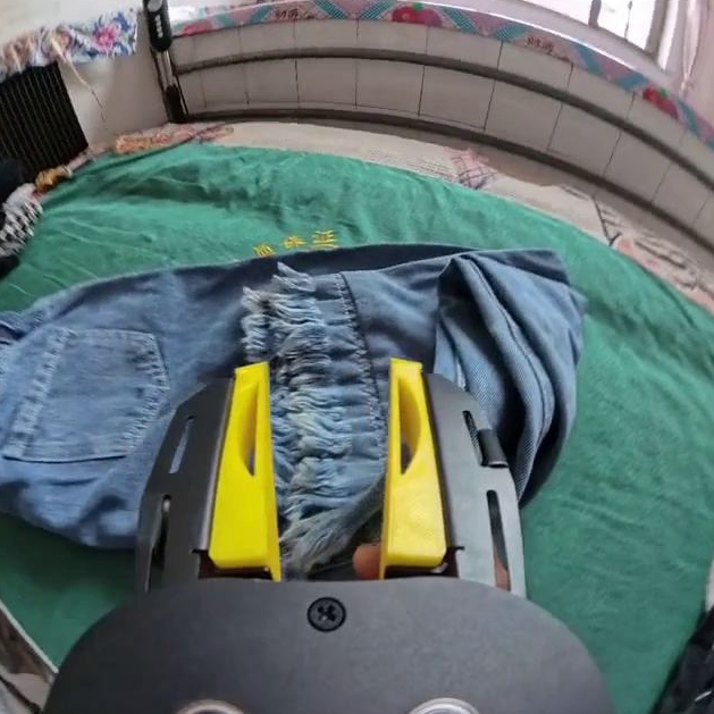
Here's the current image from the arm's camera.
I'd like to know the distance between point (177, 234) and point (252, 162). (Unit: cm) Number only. 24.6
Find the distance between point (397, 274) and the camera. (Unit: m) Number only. 0.363
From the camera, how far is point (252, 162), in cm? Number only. 58.1
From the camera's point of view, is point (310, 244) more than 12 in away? Yes
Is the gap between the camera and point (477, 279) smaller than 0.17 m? No
